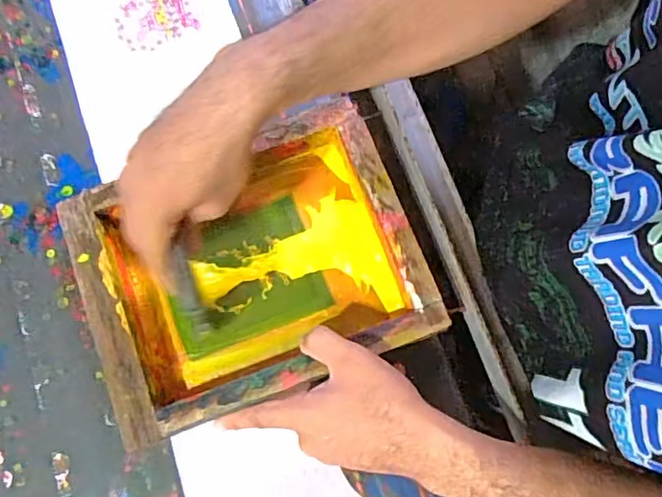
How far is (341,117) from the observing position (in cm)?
47.8

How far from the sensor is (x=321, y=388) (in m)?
0.41

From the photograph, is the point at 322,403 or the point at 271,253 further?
the point at 271,253

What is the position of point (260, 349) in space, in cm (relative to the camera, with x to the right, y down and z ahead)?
(-6.0, 8.6, 47.2)

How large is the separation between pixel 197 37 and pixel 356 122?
0.19 metres

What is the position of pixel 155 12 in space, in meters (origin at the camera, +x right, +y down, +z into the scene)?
(-0.172, -0.231, 0.545)

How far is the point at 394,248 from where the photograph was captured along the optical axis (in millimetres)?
448

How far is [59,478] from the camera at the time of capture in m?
0.46

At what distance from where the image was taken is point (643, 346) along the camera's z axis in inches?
11.70

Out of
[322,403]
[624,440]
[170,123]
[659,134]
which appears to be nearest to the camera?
[659,134]

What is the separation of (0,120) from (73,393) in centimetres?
26.6

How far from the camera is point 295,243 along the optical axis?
493 millimetres

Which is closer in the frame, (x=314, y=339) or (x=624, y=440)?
(x=624, y=440)

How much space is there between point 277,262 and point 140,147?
165mm

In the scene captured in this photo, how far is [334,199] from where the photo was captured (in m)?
0.50

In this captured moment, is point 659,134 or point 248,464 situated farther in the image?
point 248,464

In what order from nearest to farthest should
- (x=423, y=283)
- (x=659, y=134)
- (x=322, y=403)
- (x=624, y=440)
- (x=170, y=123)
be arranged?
(x=659, y=134) → (x=624, y=440) → (x=170, y=123) → (x=322, y=403) → (x=423, y=283)

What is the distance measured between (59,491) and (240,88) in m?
0.36

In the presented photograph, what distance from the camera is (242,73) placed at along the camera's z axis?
1.128 feet

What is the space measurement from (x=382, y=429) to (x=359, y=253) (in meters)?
0.16

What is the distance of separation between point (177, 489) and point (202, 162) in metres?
0.27

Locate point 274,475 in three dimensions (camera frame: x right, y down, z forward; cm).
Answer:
(-4.6, 18.3, 44.6)

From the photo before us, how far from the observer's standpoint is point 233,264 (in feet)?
1.61
